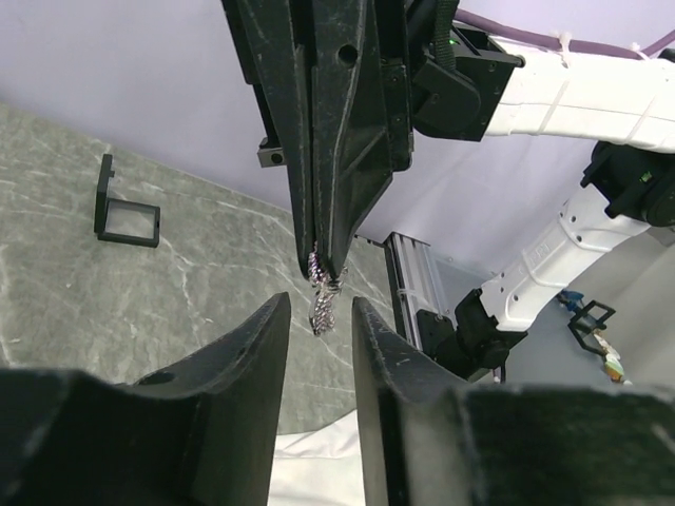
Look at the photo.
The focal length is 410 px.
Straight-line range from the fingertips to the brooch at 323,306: 0.002 metres.
